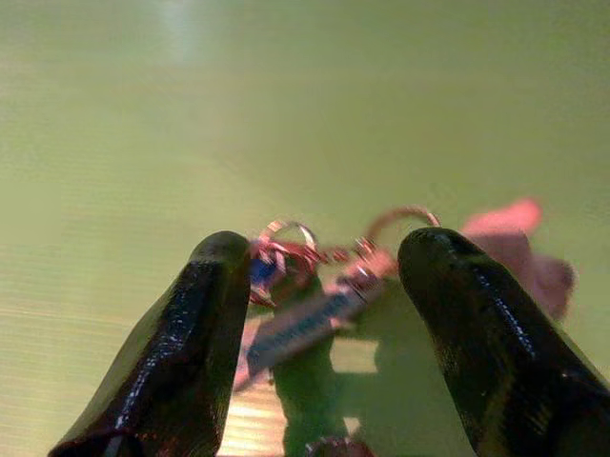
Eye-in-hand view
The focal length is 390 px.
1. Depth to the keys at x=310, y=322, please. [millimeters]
112 millimeters
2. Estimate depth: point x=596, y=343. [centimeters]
10.7 centimeters
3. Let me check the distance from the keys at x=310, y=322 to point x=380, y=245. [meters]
0.035 meters
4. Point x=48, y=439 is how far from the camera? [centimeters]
11.5 centimeters
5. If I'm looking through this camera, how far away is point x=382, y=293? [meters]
0.123 meters
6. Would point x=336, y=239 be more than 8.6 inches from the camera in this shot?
no
